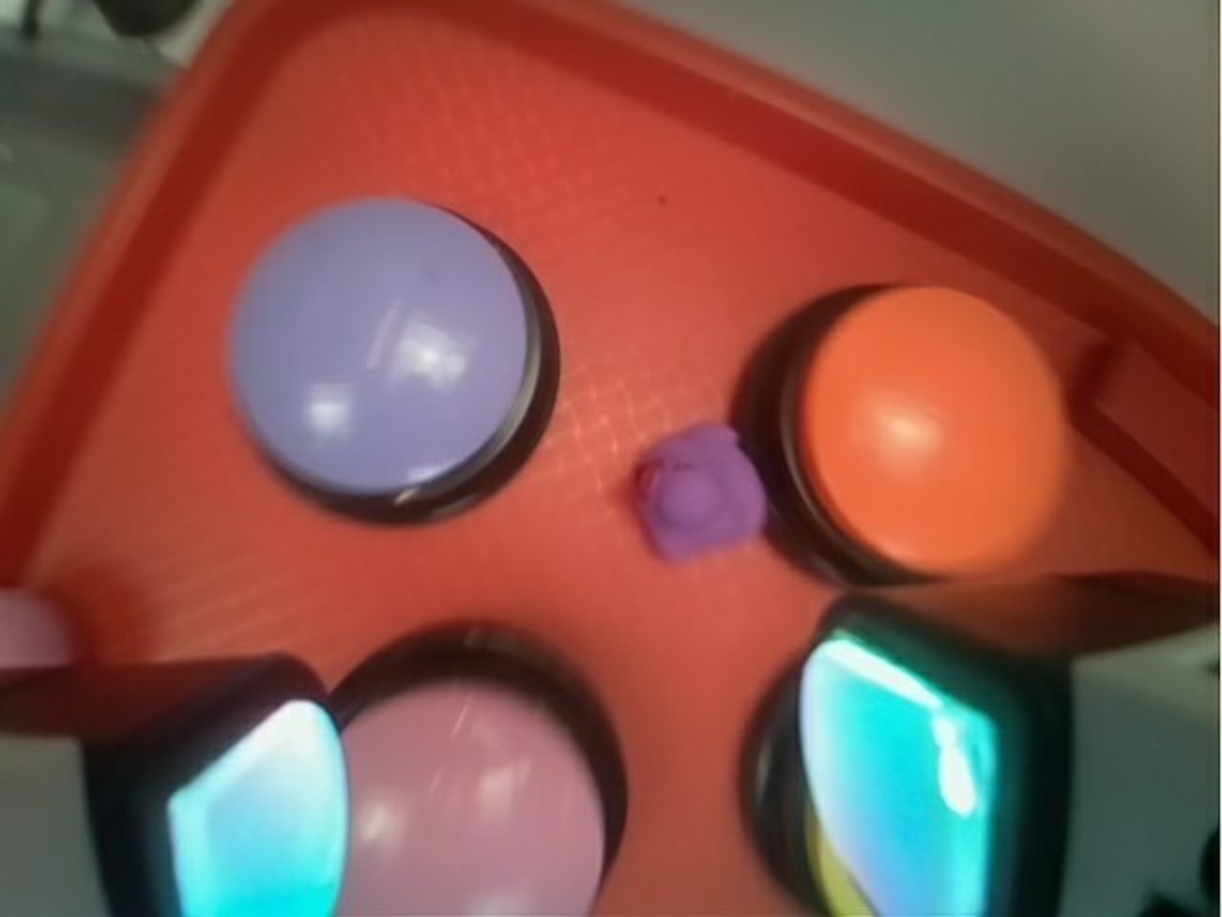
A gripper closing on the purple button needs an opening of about 7.3 centimeters.
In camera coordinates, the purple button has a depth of 14.2 centimeters.
